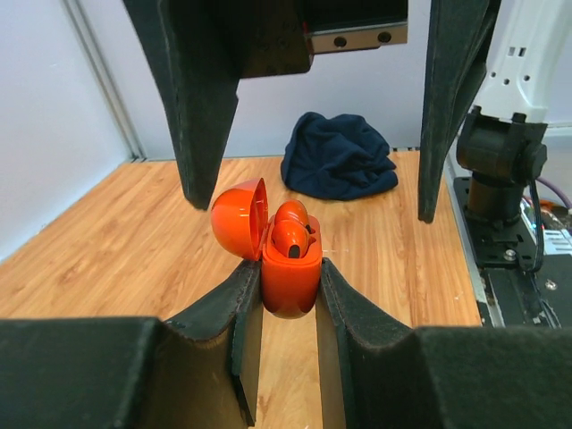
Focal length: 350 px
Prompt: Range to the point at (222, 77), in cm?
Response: It's roughly 16.1 cm from the lens.

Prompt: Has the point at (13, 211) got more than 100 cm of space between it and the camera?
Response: No.

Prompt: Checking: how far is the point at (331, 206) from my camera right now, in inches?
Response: It's roughly 22.1 in from the lens.

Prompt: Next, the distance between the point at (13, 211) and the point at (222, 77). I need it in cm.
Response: Best guess: 65.6 cm.

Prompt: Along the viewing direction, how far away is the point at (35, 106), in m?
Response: The camera is 0.657 m from the point at (35, 106).

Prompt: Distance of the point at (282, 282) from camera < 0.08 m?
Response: No.

